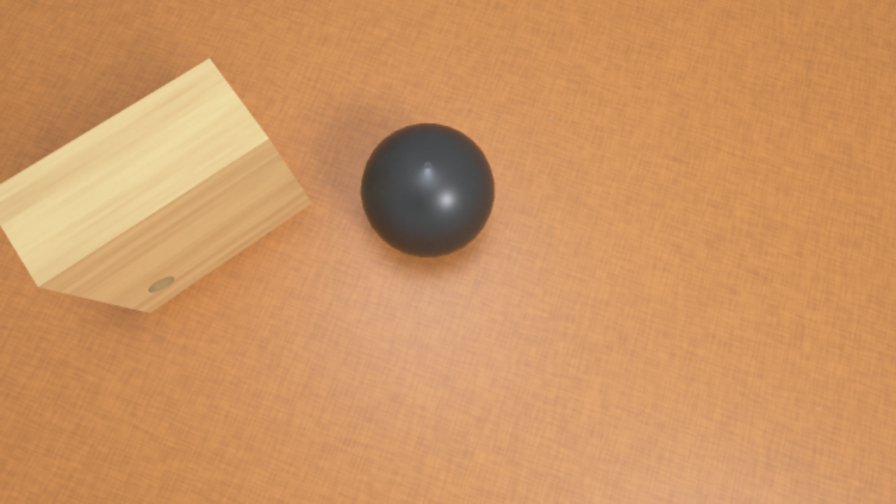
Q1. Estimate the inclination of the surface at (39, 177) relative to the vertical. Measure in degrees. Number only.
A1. 90

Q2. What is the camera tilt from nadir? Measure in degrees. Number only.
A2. 13

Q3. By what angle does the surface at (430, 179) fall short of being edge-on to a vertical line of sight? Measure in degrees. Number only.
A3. 80

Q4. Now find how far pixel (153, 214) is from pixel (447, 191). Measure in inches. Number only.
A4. 5

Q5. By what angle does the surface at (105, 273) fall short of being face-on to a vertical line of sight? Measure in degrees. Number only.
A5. 90

